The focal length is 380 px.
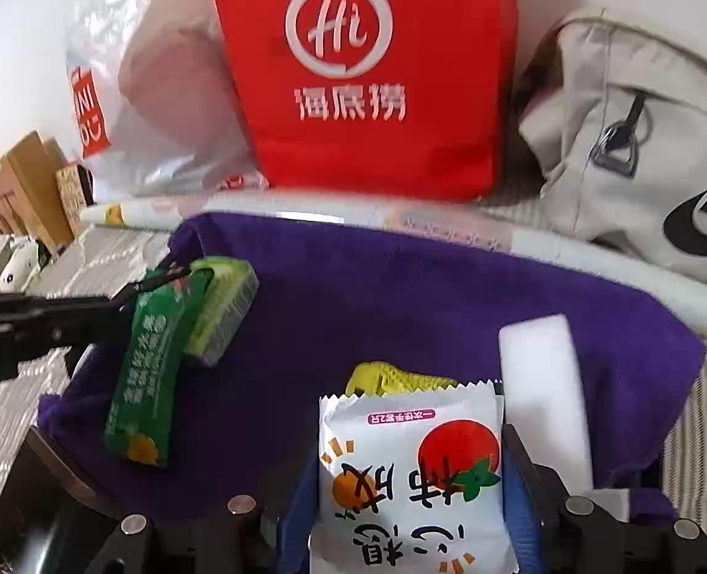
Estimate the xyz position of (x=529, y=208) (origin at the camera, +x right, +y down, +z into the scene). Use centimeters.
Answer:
(14.9, -7.2, 29.7)

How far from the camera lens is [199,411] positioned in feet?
0.665

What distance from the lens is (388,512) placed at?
8.6 cm

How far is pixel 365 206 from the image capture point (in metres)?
0.258

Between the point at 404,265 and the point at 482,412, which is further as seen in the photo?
the point at 404,265

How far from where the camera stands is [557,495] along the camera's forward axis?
67mm

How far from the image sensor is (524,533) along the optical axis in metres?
0.065

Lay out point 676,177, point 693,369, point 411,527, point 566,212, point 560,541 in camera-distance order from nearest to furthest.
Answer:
point 560,541 < point 411,527 < point 693,369 < point 676,177 < point 566,212

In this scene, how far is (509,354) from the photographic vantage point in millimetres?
139

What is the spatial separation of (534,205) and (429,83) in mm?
143

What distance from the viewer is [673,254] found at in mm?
185

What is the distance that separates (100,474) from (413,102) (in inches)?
12.32

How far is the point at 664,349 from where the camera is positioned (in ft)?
0.482

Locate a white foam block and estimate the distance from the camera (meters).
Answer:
(545,398), 0.121 meters

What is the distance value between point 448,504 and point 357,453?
28mm

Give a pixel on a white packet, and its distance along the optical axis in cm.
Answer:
(410, 489), 8.8 cm

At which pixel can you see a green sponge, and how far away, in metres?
(222,311), 0.226 metres

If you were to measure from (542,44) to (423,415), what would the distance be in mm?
299

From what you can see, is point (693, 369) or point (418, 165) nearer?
point (693, 369)

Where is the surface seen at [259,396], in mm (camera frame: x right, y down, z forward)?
(-55, 61, 206)
